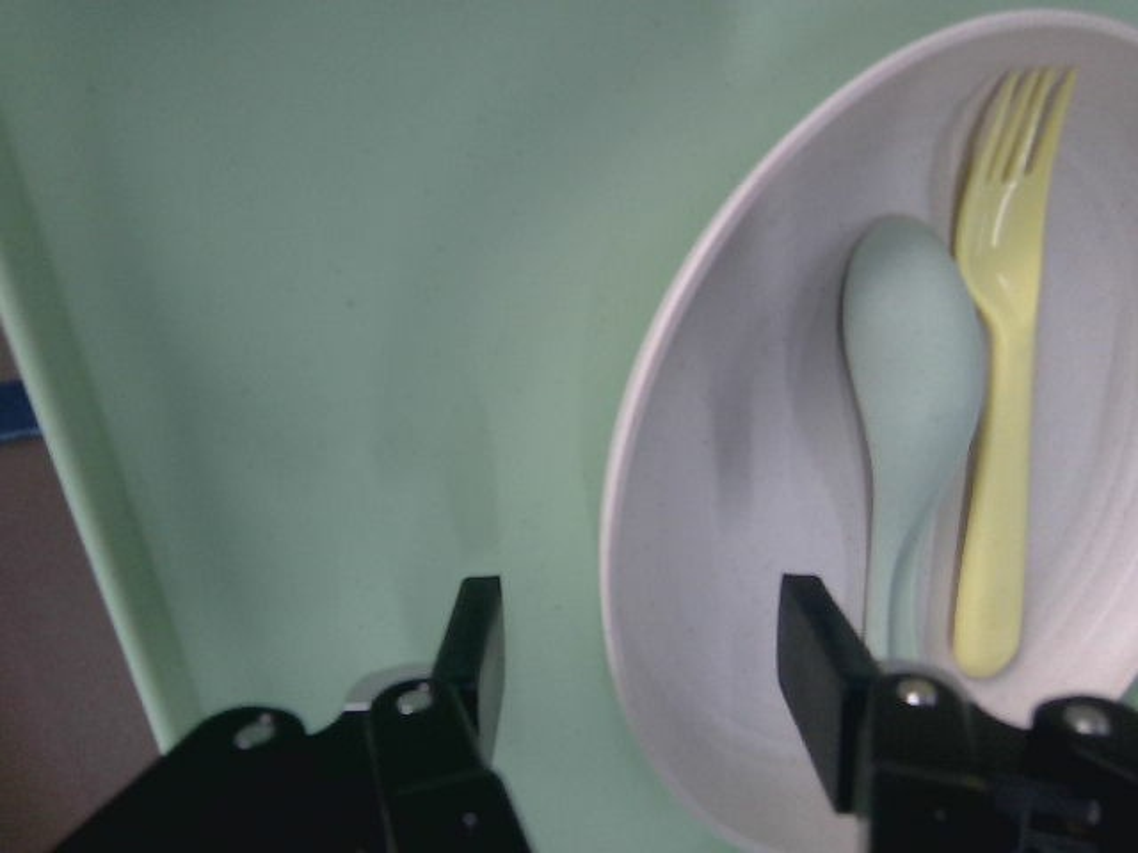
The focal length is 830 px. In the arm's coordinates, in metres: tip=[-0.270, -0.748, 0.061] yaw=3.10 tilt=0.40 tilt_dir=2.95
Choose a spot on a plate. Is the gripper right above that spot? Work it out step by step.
Plate: at (737, 487)
Where the gripper would land: (617, 597)
Gap right in the image ≈ 0.037 m
Gap up in the image ≈ 0.014 m
Image right, in the arm's axes = (cos(yaw), sin(yaw)) = (cos(3.10), sin(3.10)) = (-0.999, 0.042)
Image up, in the arm's axes = (-sin(yaw), cos(yaw)) = (-0.042, -0.999)
Move = gap right · image right + gap up · image up = 0.037 · (-0.999, 0.042) + 0.014 · (-0.042, -0.999) = (-0.038, -0.012) m
Target = tip + move = (-0.270, -0.748) + (-0.038, -0.012) = (-0.308, -0.760) m
Distance to move = √((-0.038)² + (-0.012)²) = 0.040 m
Lined up (within 0.02 m)? 0.040 ≥ 0.02, so no
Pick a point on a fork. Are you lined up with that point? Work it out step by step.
Fork: at (1001, 214)
Where the gripper would land: (617, 597)
Gap right in the image ≈ 0.104 m
Gap up in the image ≈ 0.073 m
Image right, in the arm's axes = (cos(yaw), sin(yaw)) = (cos(3.10), sin(3.10)) = (-0.999, 0.042)
Image up, in the arm's axes = (-sin(yaw), cos(yaw)) = (-0.042, -0.999)
Move = gap right · image right + gap up · image up = 0.104 · (-0.999, 0.042) + 0.073 · (-0.042, -0.999) = (-0.107, -0.069) m
Target = tip + move = (-0.270, -0.748) + (-0.107, -0.069) = (-0.377, -0.817) m
Distance to move = √((-0.107)² + (-0.069)²) = 0.127 m
Lined up (within 0.02 m)? 0.127 ≥ 0.02, so no
